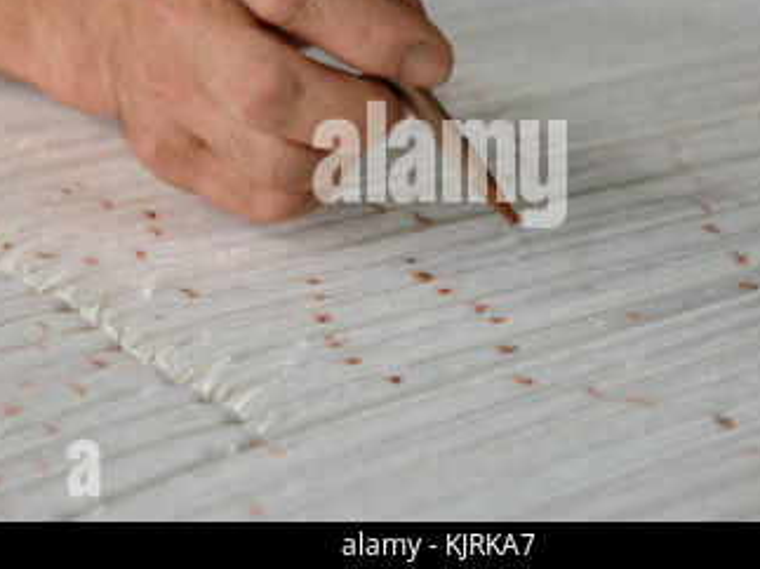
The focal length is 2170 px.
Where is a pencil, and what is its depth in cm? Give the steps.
Location: (464, 154)
Opposite edges: (398, 83), (516, 224)
Size in pixels = √((516 − 398)² + (224 − 83)²) = 184 px
Actual size ≈ 4.6 cm
Depth = focal length × actual size / size in pixels = 2170 × 4.6 / 184 = 54.2 cm
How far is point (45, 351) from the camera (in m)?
0.51
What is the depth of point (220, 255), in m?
0.56
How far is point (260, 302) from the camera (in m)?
0.53
